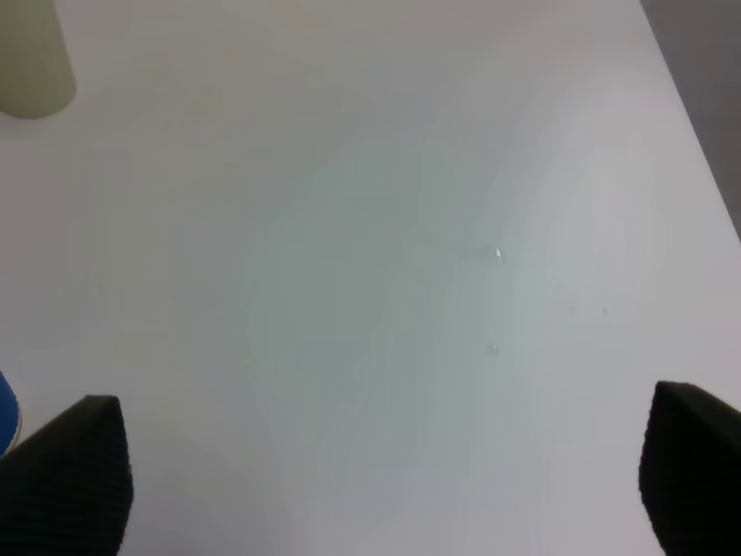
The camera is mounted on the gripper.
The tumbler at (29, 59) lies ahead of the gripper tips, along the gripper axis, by 358 mm.
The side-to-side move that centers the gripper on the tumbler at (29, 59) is 201 mm left.
